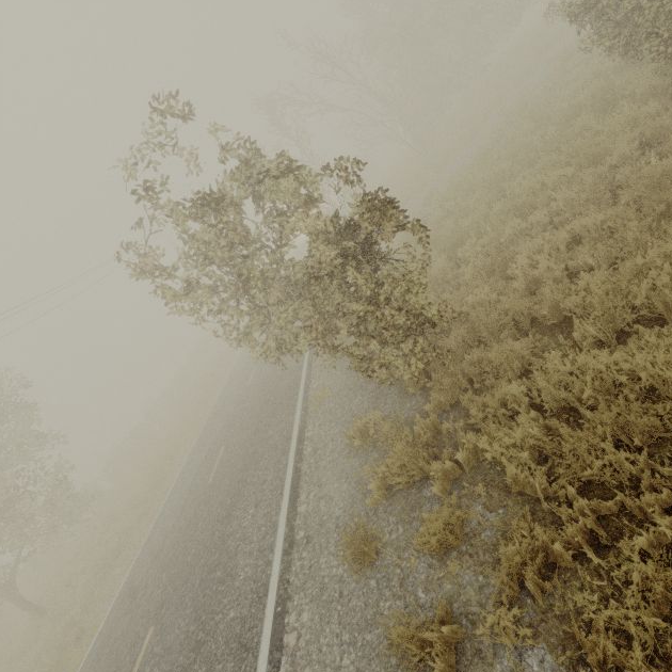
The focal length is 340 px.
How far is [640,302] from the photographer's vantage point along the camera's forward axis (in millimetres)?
3965

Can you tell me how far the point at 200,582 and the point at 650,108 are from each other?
12795 mm

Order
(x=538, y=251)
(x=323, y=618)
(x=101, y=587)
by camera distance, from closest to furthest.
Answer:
1. (x=323, y=618)
2. (x=538, y=251)
3. (x=101, y=587)

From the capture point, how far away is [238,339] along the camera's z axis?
8.00 metres

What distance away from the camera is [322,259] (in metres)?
4.47

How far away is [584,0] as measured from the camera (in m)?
7.16

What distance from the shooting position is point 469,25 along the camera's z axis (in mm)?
21180

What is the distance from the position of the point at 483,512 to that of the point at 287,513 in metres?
3.84

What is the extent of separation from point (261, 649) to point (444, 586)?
290 cm

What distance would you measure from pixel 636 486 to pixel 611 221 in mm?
4220

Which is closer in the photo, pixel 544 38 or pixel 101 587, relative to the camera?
pixel 101 587

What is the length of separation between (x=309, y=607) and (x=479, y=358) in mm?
4440

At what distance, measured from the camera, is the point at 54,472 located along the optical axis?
13.4 m

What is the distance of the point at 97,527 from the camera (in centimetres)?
1653

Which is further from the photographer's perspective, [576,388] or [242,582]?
[242,582]

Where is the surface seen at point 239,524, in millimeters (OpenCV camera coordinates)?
(-2051, 3996, 7252)

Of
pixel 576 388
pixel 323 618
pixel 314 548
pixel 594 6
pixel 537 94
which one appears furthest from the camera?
pixel 537 94

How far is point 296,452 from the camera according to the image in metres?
7.80

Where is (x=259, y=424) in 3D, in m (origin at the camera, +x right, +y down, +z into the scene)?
(-2.33, 2.69, 10.44)

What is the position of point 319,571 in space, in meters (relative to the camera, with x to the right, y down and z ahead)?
(-0.25, 3.51, 5.09)

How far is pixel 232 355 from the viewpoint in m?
24.8

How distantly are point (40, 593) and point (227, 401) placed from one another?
44.9 feet
